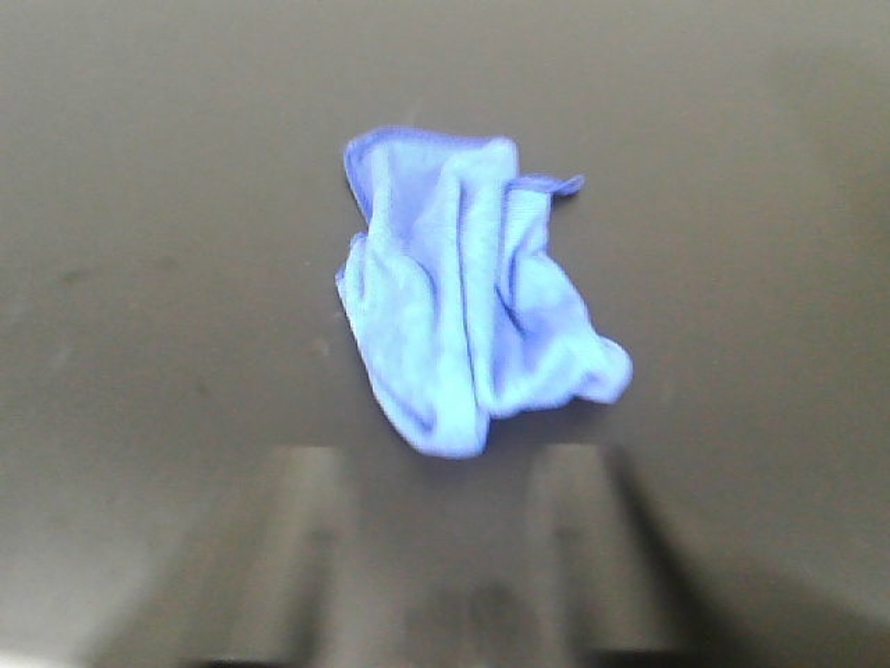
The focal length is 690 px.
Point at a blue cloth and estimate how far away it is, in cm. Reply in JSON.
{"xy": [474, 333], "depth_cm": 30.4}
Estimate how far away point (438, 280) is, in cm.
31.6
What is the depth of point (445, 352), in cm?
29.8
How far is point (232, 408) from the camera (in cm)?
33.5
